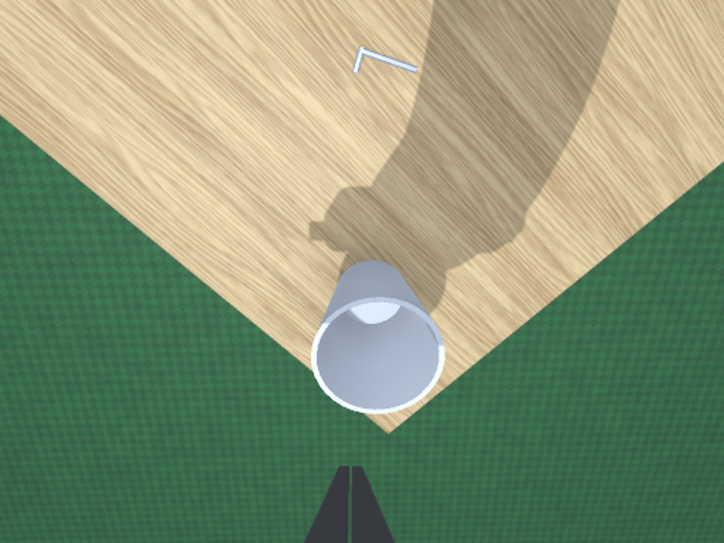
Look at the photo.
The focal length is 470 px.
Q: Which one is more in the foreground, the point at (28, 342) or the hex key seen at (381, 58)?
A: the hex key seen at (381, 58)
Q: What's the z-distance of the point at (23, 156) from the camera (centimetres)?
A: approx. 118.2 cm
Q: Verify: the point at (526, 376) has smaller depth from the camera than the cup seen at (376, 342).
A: no
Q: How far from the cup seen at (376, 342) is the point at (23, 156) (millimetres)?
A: approx. 1260 mm
